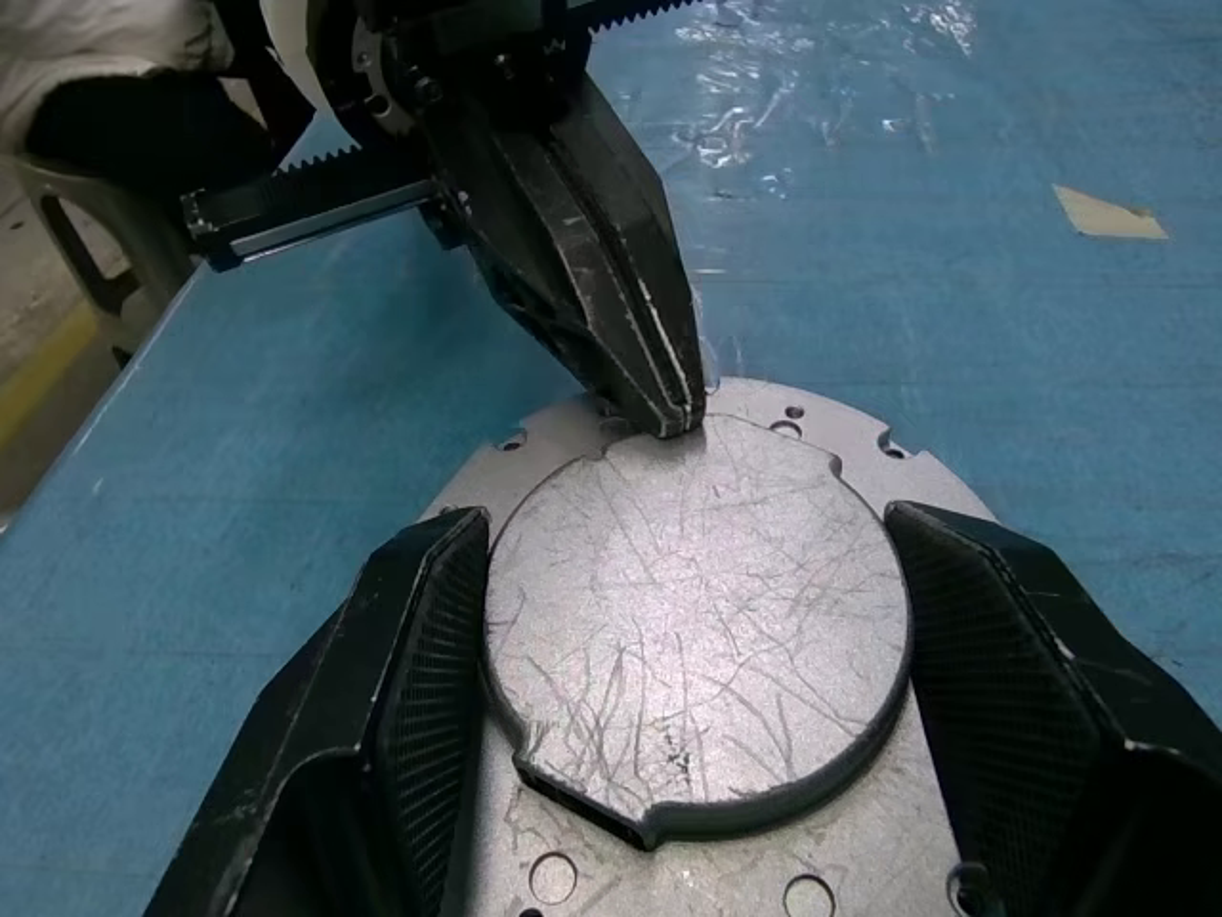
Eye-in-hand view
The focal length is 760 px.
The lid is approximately 5 centimetres in width.
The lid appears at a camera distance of 9 centimetres.
